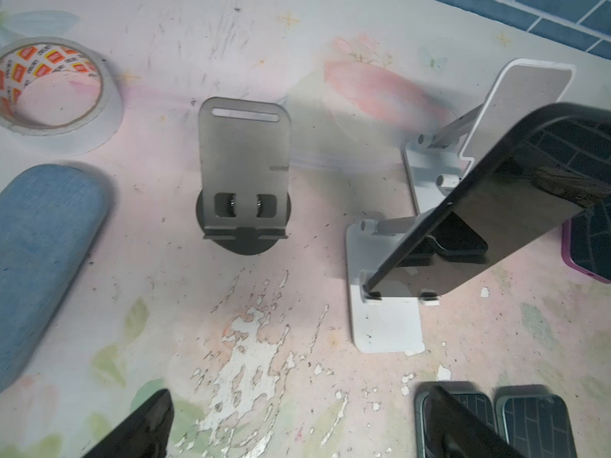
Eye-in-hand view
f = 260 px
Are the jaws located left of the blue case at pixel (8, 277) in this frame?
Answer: no
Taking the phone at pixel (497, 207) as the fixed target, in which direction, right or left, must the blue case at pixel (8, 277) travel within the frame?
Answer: right
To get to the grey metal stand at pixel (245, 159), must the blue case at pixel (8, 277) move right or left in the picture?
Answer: right
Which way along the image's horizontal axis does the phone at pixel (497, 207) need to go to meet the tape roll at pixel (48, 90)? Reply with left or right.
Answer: left
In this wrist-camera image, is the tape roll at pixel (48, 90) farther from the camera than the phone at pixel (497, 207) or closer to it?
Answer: farther
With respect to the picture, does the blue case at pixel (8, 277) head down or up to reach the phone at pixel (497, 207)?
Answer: up
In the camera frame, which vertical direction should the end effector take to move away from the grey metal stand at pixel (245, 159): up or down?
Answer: down
